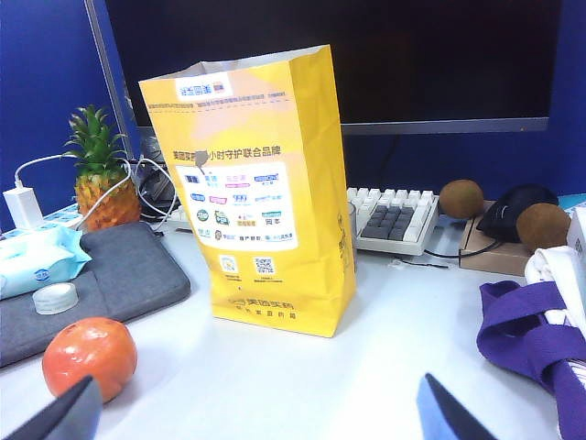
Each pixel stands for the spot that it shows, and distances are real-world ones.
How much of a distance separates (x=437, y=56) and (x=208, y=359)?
445 mm

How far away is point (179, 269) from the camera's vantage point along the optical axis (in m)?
0.57

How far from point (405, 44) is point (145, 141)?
488 millimetres

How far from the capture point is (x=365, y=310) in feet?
1.58

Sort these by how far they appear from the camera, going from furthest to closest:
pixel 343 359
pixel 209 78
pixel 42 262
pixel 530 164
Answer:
pixel 530 164, pixel 42 262, pixel 343 359, pixel 209 78

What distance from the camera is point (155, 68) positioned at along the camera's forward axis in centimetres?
66.4

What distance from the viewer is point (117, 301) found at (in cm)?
50.8

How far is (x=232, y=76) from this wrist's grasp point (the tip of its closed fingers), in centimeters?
28.7

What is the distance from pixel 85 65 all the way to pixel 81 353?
0.72 meters

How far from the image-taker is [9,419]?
38.0 centimetres

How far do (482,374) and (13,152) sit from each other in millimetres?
842

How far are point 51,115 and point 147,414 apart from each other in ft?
2.25

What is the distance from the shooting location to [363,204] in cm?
65.4

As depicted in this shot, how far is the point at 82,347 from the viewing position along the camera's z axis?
14.07 inches

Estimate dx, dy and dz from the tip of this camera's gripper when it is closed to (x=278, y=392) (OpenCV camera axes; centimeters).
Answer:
(-0.9, 12.1, 28.4)

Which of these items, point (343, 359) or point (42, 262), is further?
point (42, 262)

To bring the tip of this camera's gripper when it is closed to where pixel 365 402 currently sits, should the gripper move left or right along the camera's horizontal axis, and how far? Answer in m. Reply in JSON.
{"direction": "right", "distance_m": 0.067}

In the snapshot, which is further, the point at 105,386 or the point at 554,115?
the point at 554,115

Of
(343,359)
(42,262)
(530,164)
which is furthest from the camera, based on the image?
(530,164)

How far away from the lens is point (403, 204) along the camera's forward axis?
628 millimetres

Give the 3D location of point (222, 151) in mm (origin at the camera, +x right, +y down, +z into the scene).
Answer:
(-67, -60, 372)

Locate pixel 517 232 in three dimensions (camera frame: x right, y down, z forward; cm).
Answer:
(26.0, 1.6, 49.7)

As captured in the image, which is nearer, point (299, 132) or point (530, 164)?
point (299, 132)

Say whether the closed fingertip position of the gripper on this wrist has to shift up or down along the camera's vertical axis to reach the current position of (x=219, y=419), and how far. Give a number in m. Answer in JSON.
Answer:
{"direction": "down", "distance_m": 0.134}

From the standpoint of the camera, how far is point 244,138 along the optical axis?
36.0 centimetres

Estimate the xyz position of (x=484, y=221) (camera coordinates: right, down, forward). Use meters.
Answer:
(0.252, 0.004, 0.564)

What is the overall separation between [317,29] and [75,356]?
18.52 inches
